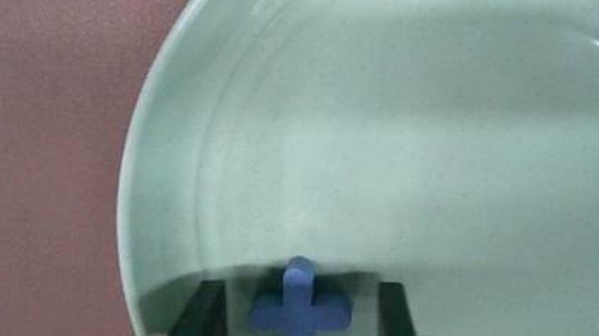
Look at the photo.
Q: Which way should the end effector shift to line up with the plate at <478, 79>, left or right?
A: right
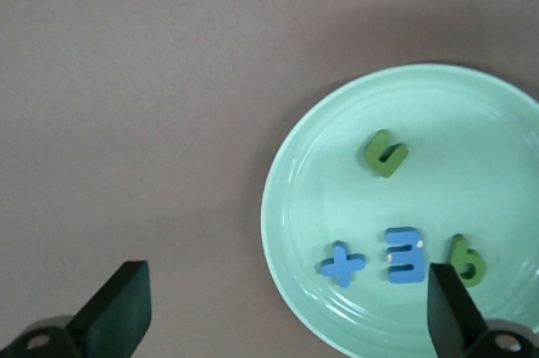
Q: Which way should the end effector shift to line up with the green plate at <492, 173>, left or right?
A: right
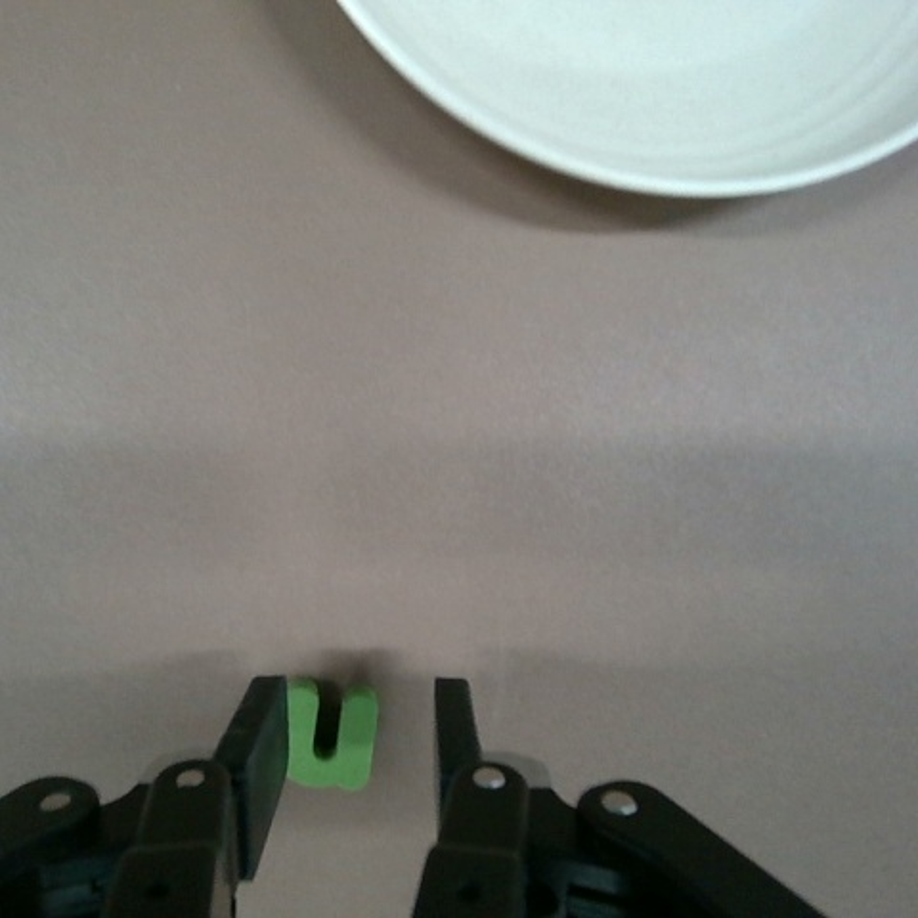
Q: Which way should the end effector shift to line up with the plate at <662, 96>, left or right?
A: right
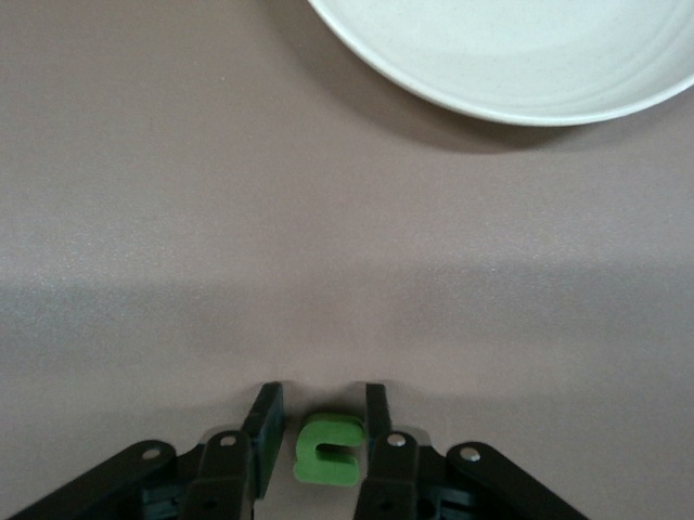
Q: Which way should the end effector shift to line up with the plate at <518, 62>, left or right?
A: right
